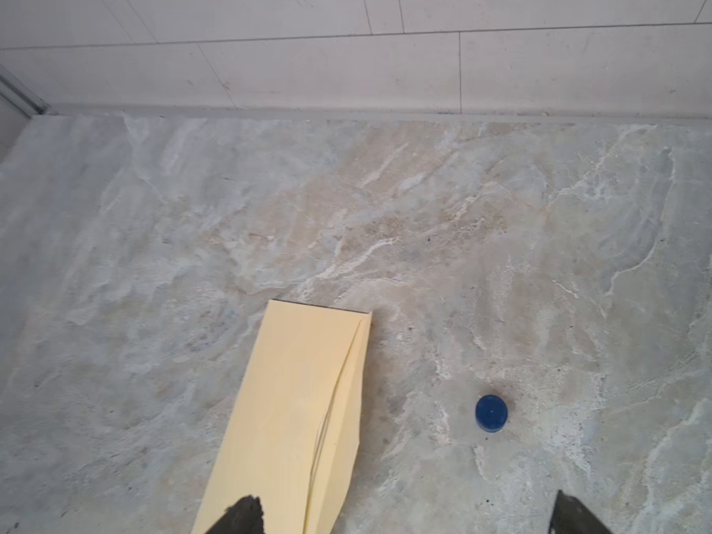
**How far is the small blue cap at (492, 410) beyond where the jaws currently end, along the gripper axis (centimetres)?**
15.3 centimetres

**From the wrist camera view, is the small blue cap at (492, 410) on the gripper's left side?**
no

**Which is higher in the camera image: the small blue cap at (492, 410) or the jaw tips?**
the small blue cap at (492, 410)

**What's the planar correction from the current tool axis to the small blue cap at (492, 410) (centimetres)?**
7.0 centimetres to the right, 9.9 centimetres down

